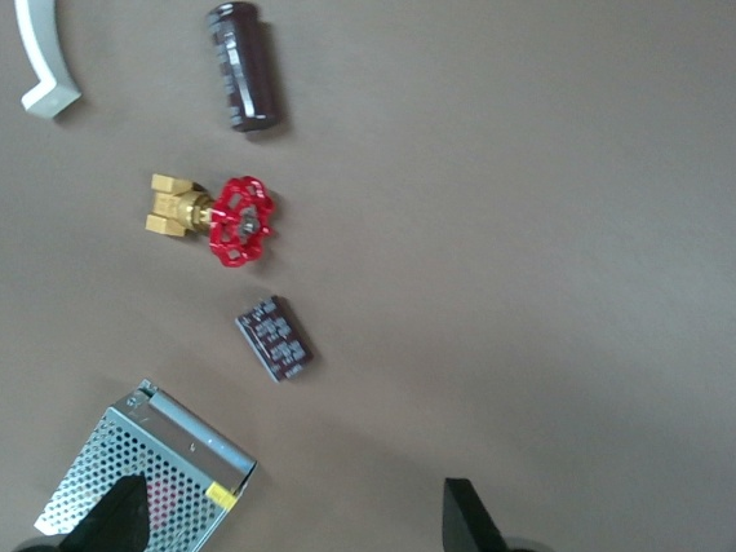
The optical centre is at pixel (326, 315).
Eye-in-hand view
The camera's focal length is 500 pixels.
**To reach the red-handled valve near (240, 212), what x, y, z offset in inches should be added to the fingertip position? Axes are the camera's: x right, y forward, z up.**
(-1.4, 4.2, 4.6)

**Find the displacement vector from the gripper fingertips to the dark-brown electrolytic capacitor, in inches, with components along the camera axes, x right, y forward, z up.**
(-1.5, 4.0, 8.6)

